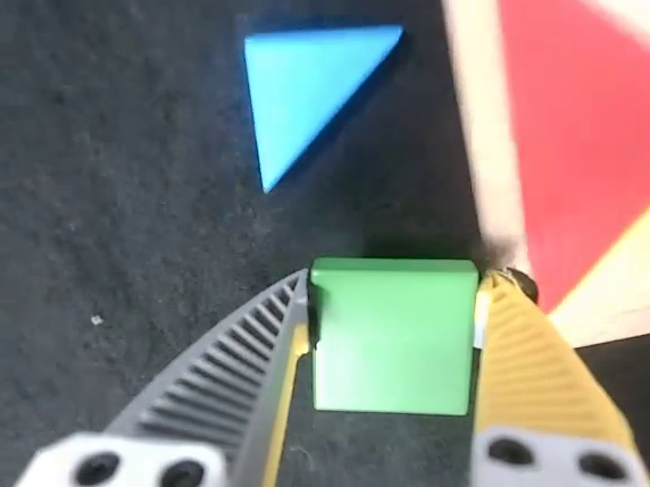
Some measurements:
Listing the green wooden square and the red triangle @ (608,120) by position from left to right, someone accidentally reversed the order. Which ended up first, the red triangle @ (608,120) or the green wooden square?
The red triangle
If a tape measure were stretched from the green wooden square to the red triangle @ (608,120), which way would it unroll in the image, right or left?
Right
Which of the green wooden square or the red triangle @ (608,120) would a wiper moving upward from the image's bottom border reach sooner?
The green wooden square
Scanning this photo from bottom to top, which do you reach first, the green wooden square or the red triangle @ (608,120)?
The green wooden square
